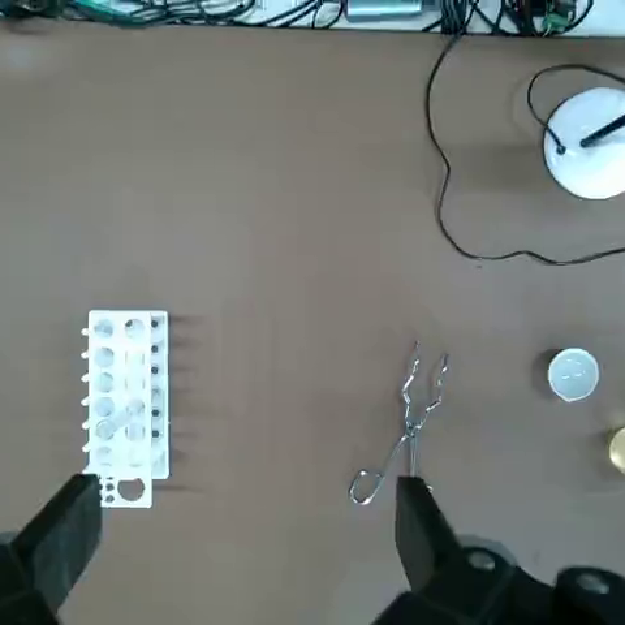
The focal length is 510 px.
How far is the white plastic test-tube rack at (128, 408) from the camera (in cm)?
57.7
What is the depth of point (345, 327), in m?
0.661
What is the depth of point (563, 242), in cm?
65.8
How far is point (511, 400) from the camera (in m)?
0.667
